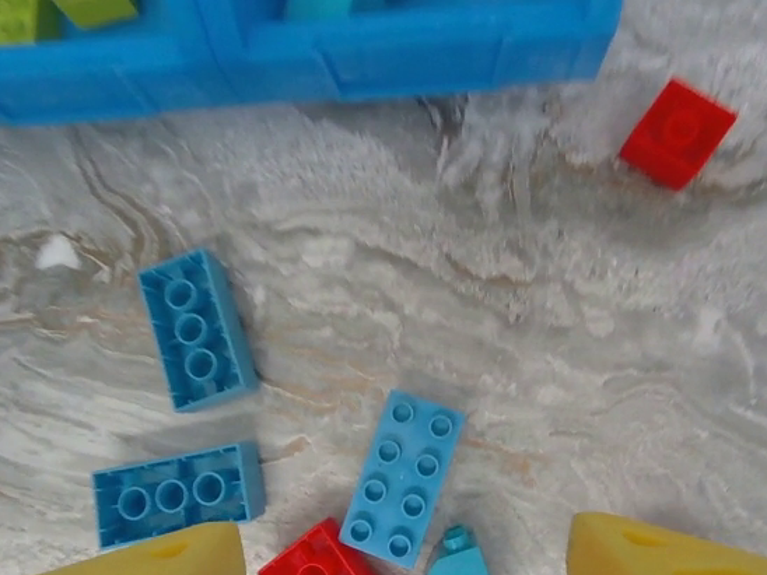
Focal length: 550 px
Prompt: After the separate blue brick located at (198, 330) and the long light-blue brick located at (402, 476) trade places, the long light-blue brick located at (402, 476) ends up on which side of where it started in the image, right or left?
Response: left

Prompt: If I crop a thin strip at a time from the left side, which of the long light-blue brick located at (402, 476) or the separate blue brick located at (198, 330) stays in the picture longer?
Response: the long light-blue brick

